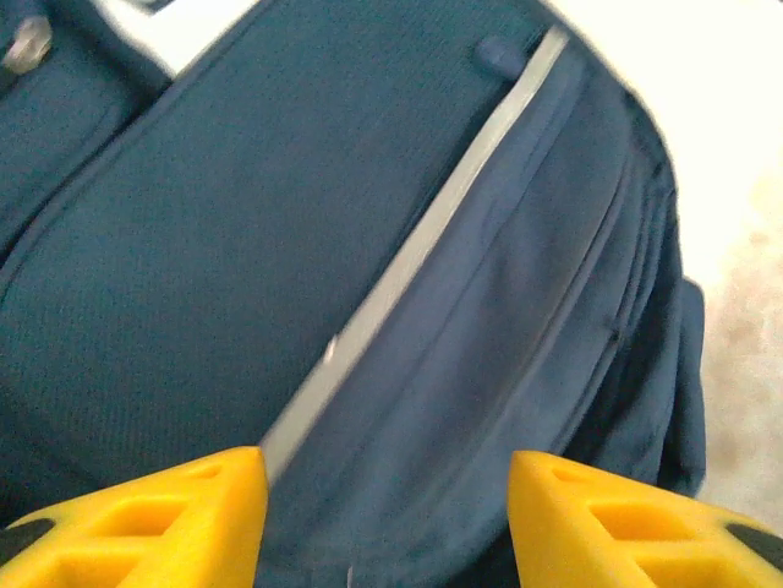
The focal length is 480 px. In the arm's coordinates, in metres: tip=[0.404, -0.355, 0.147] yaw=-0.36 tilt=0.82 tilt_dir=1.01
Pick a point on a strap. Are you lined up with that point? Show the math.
Strap: at (297, 419)
Where the gripper would land, going straight down: (346, 472)
Error right in the image: about -0.015 m
Error up in the image: about 0.016 m
Image right, in the arm's axes = (cos(yaw), sin(yaw)) = (cos(-0.36), sin(-0.36)) = (0.936, -0.352)
Image up, in the arm's axes = (-sin(yaw), cos(yaw)) = (0.352, 0.936)
Move = error right * image right + error up * image up = -0.015 * (0.936, -0.352) + 0.016 * (0.352, 0.936) = (-0.008, 0.020) m
New position = tip + move = (0.404, -0.355) + (-0.008, 0.020) = (0.396, -0.335) m
Length of the move = sqrt((-0.008)^2 + 0.020^2) = 0.022 m
Lined up (within 0.02 m)? 0.022 >= 0.02, so no
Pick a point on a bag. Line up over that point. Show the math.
Bag: at (340, 165)
Where the gripper would land, going straight down: (346, 472)
Error right in the image: about -0.006 m
Error up in the image: about 0.110 m
Image right, in the arm's axes = (cos(yaw), sin(yaw)) = (cos(-0.36), sin(-0.36)) = (0.936, -0.352)
Image up, in the arm's axes = (-sin(yaw), cos(yaw)) = (0.352, 0.936)
Move = error right * image right + error up * image up = -0.006 * (0.936, -0.352) + 0.110 * (0.352, 0.936) = (0.033, 0.105) m
New position = tip + move = (0.404, -0.355) + (0.033, 0.105) = (0.437, -0.250) m
Length of the move = sqrt(0.033^2 + 0.105^2) = 0.110 m
Already lined up (within 0.02 m)? 0.110 >= 0.02, so no
